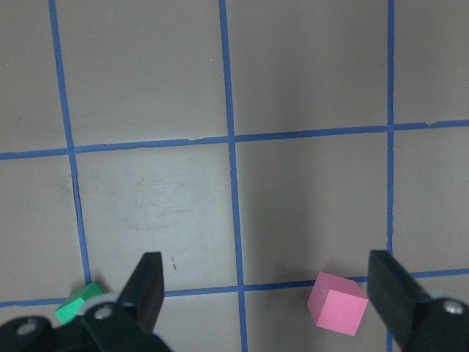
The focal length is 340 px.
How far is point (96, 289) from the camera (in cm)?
52.7
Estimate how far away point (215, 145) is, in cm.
50.9
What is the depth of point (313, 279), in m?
0.544
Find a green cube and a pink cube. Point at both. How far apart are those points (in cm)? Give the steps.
Green cube: pixel (69, 308), depth ≈ 48.9 cm
Pink cube: pixel (338, 302), depth ≈ 48.5 cm
Offset in the image plane ≈ 38.3 cm
Depth offset = 48.9 − 48.5 = 0.4 cm
Straight-line distance = √(offset in the image plane² + depth offset²) = √(38.3² + 0.4²) = 38.3 cm
